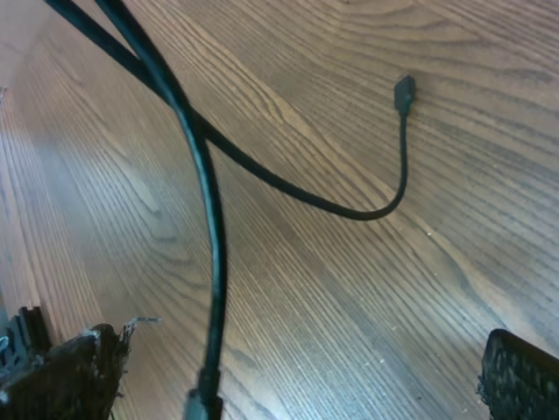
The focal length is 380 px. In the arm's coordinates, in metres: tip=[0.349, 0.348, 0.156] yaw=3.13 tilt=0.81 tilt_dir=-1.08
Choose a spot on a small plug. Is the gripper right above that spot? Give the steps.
Small plug: at (407, 83)
Going straight down, the gripper lands at: (426, 324)
Gap right in the picture ~ -0.001 m
Gap up in the picture ~ 0.170 m
Picture right, in the arm's axes = (cos(yaw), sin(yaw)) = (cos(3.13), sin(3.13)) = (-1.000, 0.012)
Picture up, in the arm's axes = (-sin(yaw), cos(yaw)) = (-0.012, -1.000)
Move = gap right * picture right + gap up * picture up = -0.001 * (-1.000, 0.012) + 0.170 * (-0.012, -1.000) = (-0.001, -0.170) m
New position = tip + move = (0.349, 0.348) + (-0.001, -0.170) = (0.348, 0.178) m
Length of the move = sqrt((-0.001)**2 + (-0.170)**2) = 0.170 m
Lined up (within 0.02 m)? 0.170 >= 0.02, so no
